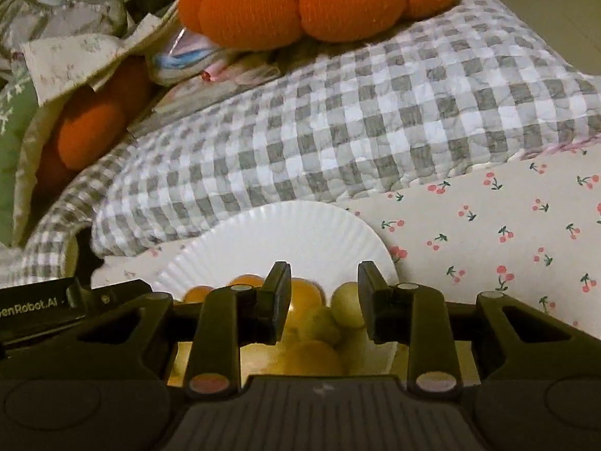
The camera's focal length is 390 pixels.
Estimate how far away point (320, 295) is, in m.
0.23
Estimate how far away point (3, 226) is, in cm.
41.2
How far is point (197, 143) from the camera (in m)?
0.39
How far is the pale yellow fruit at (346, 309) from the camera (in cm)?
21.3
